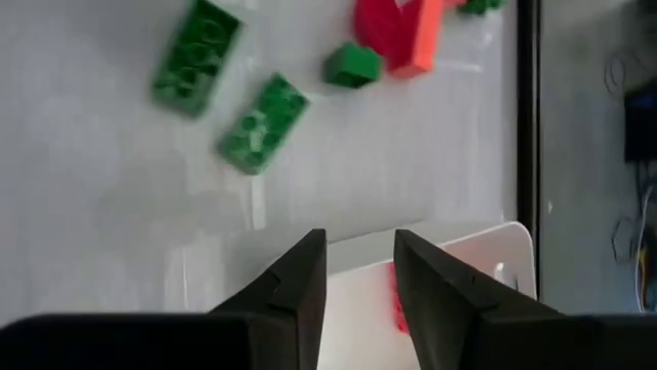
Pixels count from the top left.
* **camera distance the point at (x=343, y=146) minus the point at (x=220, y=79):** 4.4 centimetres
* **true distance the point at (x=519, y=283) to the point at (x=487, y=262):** 3.0 centimetres
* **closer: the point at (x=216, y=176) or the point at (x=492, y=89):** The point at (x=216, y=176)
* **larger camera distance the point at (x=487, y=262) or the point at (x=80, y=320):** The point at (x=487, y=262)
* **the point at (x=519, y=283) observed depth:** 26.5 centimetres
